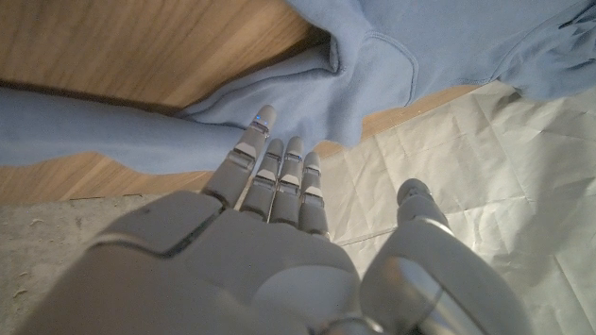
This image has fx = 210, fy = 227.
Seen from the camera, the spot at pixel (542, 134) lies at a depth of 0.447 metres.
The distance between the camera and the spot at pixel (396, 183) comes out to 0.582 metres.
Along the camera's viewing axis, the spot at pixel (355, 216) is 0.629 metres out.
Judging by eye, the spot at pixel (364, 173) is 0.621 metres from the camera.
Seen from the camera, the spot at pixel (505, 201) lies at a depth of 0.466 metres.
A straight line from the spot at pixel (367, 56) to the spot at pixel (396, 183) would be 0.436 metres long.
